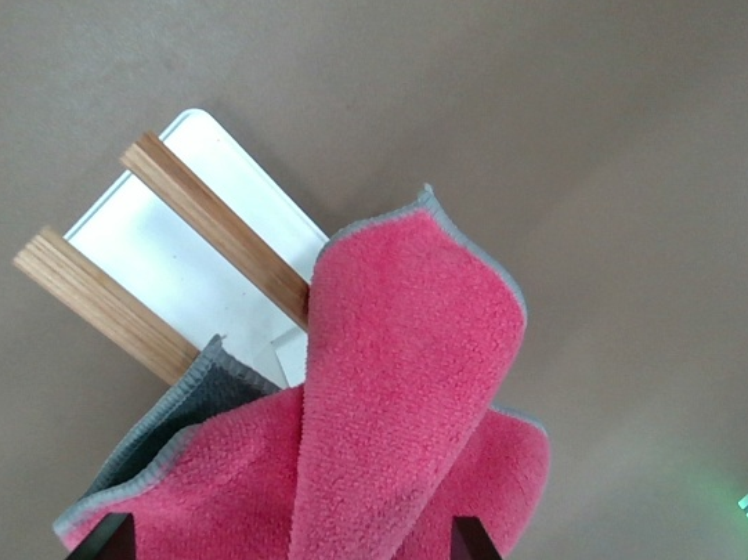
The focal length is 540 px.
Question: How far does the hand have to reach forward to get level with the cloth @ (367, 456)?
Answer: 0.8 centimetres

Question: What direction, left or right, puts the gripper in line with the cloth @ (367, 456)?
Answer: right

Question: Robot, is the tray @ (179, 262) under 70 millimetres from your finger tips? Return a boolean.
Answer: false

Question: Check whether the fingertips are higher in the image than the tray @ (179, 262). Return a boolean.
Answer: false

